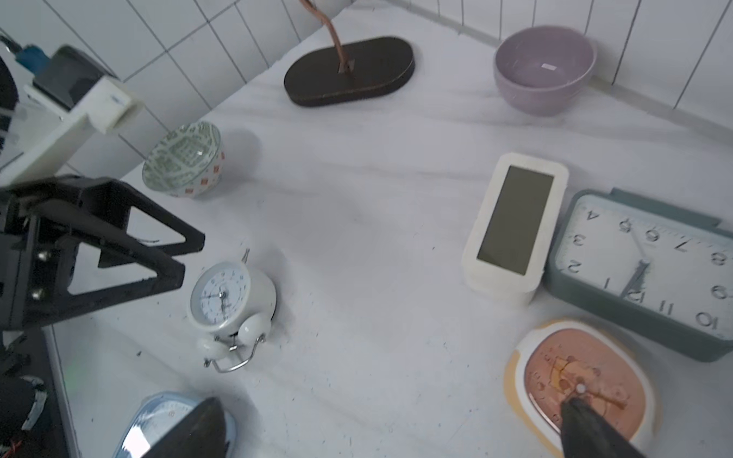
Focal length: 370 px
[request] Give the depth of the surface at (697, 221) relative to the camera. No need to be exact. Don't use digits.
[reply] thirty centimetres
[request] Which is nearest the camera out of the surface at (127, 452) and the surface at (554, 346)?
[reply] the surface at (554, 346)
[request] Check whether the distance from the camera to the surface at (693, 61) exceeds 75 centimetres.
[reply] no
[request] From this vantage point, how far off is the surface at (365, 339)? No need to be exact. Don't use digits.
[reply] thirty-eight centimetres
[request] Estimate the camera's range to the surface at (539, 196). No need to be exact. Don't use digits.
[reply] thirty-five centimetres
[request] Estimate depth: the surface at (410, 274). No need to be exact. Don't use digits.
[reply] forty centimetres
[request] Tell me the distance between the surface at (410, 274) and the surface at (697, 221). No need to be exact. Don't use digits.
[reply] twenty-seven centimetres
